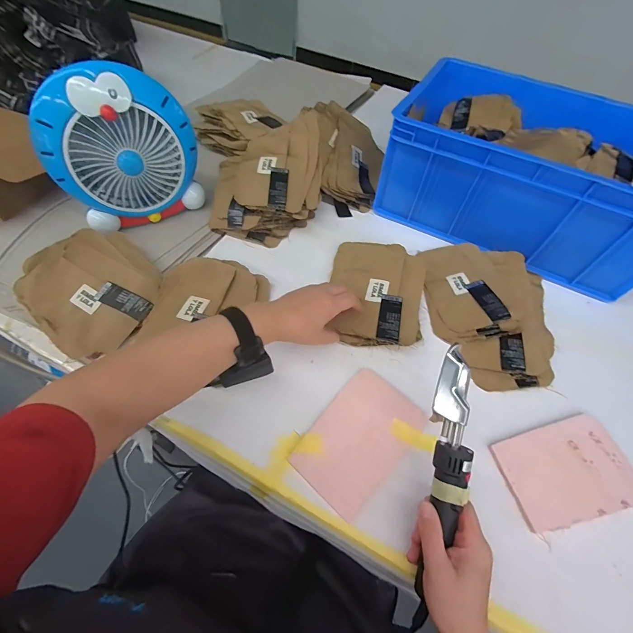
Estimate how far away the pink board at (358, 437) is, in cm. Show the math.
Edge pixels: (397, 389), (316, 492)
Actual size ≈ 18.1 cm
Apparent size = √((397 − 316)² + (492 − 389)²) = 131 px
Focal length ≈ 320 px
Depth = focal length × actual size / apparent size = 320 × 18.1 / 131 = 44.2 cm
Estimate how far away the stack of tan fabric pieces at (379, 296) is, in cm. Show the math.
Edge pixels: (374, 243), (374, 346)
Actual size ≈ 17.9 cm
Apparent size = 346 − 243 = 103 px
Depth = focal length × actual size / apparent size = 320 × 17.9 / 103 = 55.6 cm
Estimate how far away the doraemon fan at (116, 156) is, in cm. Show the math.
Edge pixels: (30, 142), (196, 142)
Actual size ≈ 30.1 cm
Apparent size = 196 − 30 = 166 px
Depth = focal length × actual size / apparent size = 320 × 30.1 / 166 = 58.0 cm
